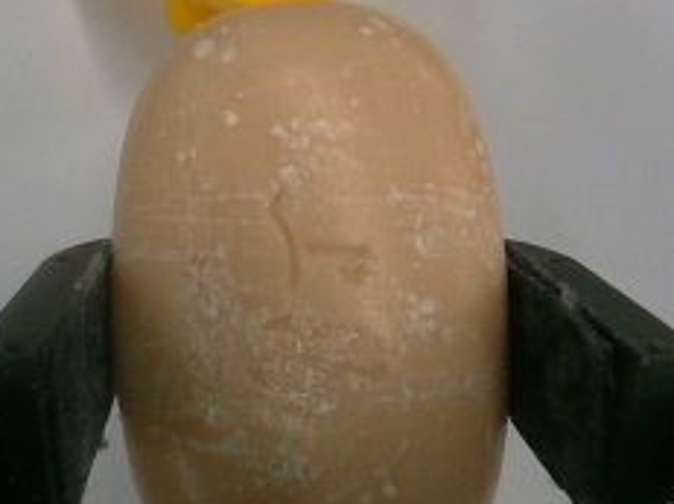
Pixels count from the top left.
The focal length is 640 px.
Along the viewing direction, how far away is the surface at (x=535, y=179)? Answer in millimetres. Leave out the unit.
192
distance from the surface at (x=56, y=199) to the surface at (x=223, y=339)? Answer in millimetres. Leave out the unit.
118
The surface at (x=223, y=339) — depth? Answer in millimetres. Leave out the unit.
75
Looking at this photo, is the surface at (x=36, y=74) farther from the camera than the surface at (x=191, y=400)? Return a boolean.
True
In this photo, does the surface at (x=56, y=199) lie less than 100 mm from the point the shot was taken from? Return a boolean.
False
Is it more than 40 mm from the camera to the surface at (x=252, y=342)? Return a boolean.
True
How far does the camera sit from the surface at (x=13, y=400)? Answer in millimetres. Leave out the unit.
63
